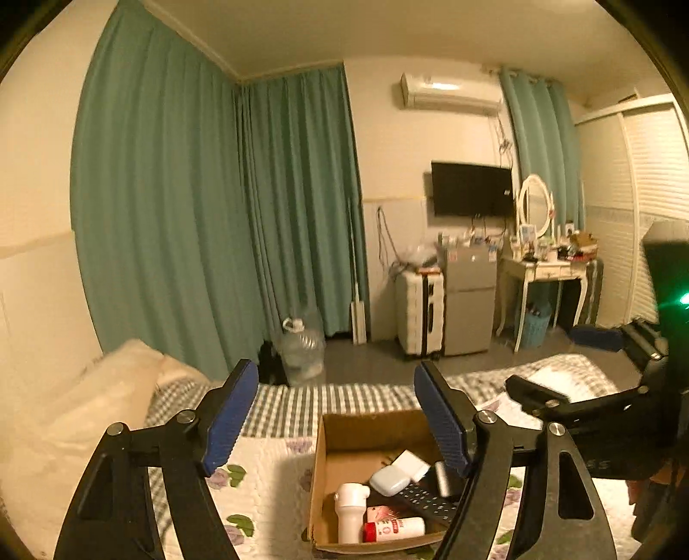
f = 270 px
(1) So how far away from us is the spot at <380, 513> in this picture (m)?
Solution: 0.27
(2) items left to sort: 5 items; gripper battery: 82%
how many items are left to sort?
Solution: There are 5 items left to sort.
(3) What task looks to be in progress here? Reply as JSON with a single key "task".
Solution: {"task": "picking or placing small items in an open box on the bed"}
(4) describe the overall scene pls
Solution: It's a bedroom seen from over a bed, with gripper jaws in the foreground around an open box of small household items. Behind the bed are teal curtains, a white suitcase, a small fridge, a wall-mounted TV and a white dressing table with a mirror. An air conditioner is mounted high on the wall.
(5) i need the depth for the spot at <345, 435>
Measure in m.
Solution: 0.36
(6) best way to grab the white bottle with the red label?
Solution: Grip gently around its body.
